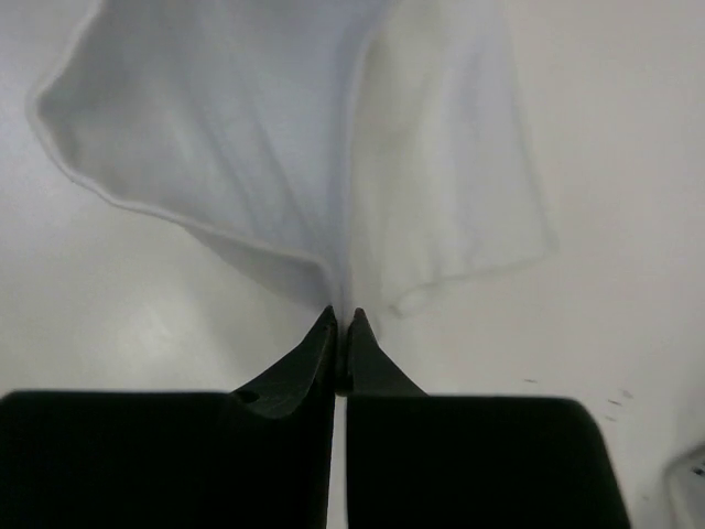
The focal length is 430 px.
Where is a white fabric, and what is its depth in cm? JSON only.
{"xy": [202, 115], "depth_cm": 20.4}
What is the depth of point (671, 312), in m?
0.306
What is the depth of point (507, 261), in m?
0.264
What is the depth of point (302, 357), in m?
0.098
